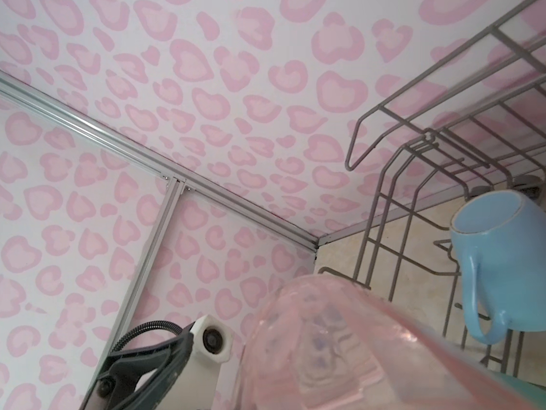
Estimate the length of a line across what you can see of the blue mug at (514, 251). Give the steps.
True span ≈ 12.2 cm
Opposite edges: (499, 191), (535, 331)
Span in pixels = √((535 - 499)² + (331 - 191)²) = 145 px
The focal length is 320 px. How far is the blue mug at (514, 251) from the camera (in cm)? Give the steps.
Depth = focal length · true span / span in pixels = 320 · 12.2 / 145 = 26.9 cm
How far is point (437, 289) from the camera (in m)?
0.480
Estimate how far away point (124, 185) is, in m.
0.762
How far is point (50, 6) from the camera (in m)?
0.509
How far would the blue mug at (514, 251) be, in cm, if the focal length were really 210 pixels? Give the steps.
Depth = focal length · true span / span in pixels = 210 · 12.2 / 145 = 17.7 cm
